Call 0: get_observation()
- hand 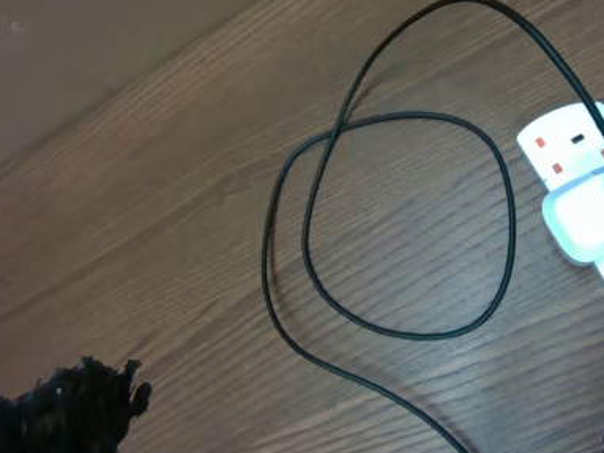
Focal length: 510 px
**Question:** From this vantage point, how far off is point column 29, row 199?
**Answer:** roughly 0.586m

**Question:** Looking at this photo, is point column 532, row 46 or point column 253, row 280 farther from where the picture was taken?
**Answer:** point column 253, row 280

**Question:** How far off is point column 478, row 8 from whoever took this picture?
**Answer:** roughly 0.402m

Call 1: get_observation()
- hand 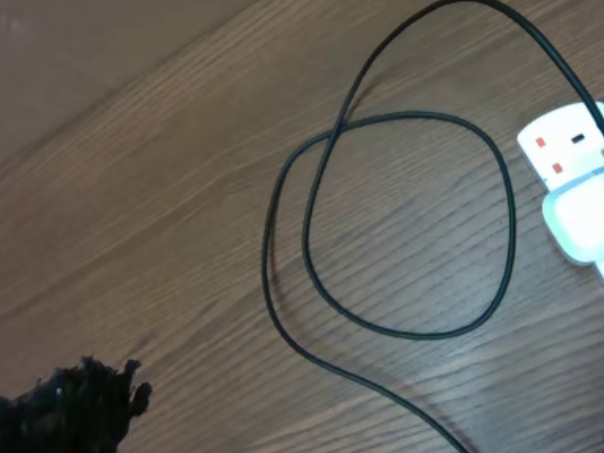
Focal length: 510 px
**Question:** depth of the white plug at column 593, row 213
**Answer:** roughly 0.284m

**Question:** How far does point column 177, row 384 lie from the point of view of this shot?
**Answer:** roughly 0.461m

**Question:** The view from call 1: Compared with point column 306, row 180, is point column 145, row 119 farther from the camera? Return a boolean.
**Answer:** true

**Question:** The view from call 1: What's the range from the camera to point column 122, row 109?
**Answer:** roughly 0.554m

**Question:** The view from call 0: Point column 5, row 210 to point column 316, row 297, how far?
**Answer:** roughly 0.381m

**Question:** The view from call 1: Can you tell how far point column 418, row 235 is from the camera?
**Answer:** roughly 0.390m

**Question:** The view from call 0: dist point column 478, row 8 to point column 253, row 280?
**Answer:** roughly 0.297m

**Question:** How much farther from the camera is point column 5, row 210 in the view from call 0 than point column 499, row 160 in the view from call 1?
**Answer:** 0.226m

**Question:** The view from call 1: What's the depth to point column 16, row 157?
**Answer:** roughly 0.605m

